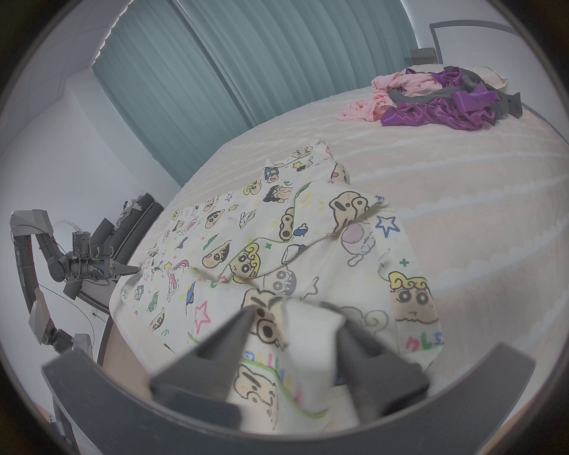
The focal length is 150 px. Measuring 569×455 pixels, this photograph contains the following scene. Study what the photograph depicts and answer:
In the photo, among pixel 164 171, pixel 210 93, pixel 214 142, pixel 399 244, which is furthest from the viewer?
pixel 164 171

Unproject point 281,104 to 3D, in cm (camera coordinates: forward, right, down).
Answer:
(119.4, -2.6, -115.0)

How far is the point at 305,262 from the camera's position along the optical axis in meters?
0.15

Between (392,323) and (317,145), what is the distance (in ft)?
1.07

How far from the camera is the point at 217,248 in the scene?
0.22 m

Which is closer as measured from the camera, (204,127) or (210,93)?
(210,93)

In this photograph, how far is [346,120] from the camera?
0.37 meters

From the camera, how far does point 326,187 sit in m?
0.17

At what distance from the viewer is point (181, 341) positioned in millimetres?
129

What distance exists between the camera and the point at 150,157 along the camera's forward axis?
5.485ft

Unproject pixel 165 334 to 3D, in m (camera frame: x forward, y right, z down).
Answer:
(0.148, -0.160, 0.143)

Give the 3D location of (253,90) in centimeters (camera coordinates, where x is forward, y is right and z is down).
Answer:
(110.7, -28.9, -126.4)

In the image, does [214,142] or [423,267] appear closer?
[423,267]

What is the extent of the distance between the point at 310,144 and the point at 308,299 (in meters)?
0.35

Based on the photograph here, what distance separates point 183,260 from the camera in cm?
26.0

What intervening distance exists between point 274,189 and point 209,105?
5.738 feet

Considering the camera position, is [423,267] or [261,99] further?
[261,99]

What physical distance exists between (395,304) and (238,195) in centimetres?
31.7

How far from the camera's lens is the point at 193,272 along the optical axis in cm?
19.1

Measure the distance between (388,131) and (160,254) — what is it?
23.78 inches

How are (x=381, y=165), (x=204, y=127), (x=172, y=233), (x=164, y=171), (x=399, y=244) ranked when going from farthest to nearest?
(x=164, y=171) → (x=204, y=127) → (x=172, y=233) → (x=381, y=165) → (x=399, y=244)

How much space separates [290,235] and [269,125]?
94.5cm

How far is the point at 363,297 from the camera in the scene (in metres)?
0.10
